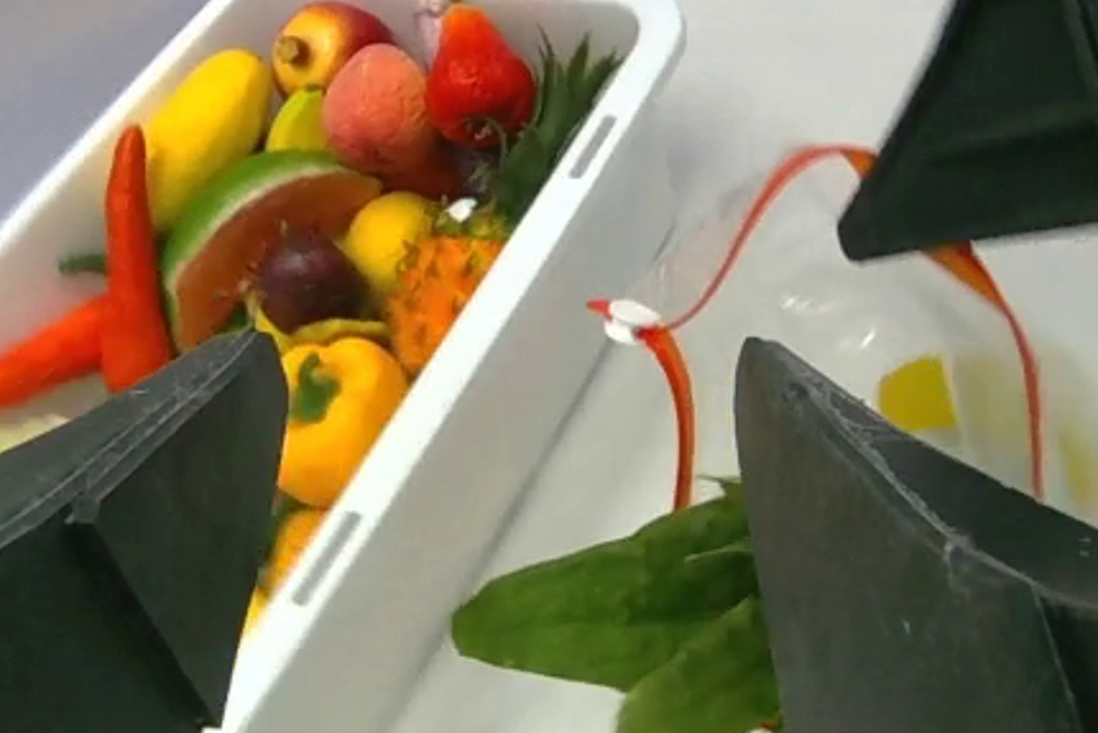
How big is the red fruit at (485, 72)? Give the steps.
Physical size ≈ 6.3 cm
Edges: (468, 147), (496, 28)
Size in the image = √((496 - 468)² + (147 - 28)²) = 122 px
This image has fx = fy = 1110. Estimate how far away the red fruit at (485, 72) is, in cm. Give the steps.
Depth = focal length · physical size / size in the image = 1110 · 6.3 / 122 = 57.3 cm
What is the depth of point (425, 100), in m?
0.577
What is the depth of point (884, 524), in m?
0.085
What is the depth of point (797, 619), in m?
0.112
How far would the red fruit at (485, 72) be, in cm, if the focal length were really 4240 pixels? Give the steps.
Depth = focal length · physical size / size in the image = 4240 · 6.3 / 122 = 219.0 cm
